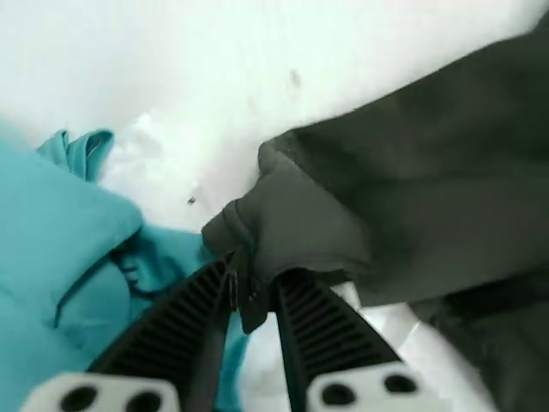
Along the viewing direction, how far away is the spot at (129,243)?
Approximately 17.8 cm.
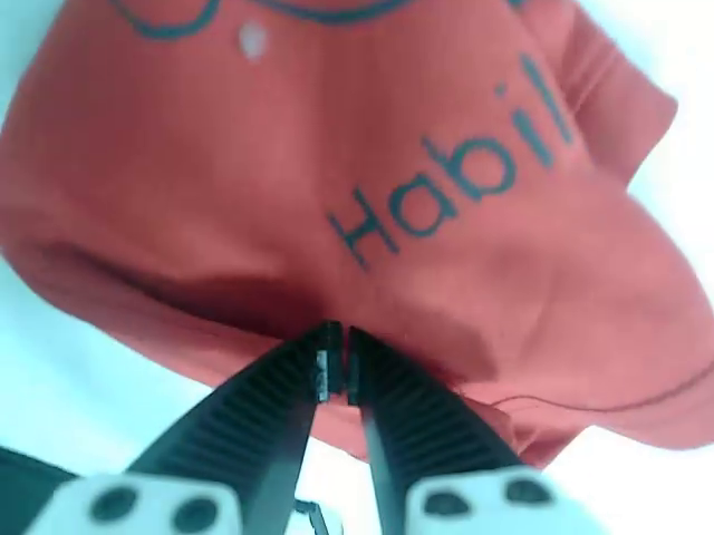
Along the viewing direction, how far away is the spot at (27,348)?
Approximately 21.1 cm.
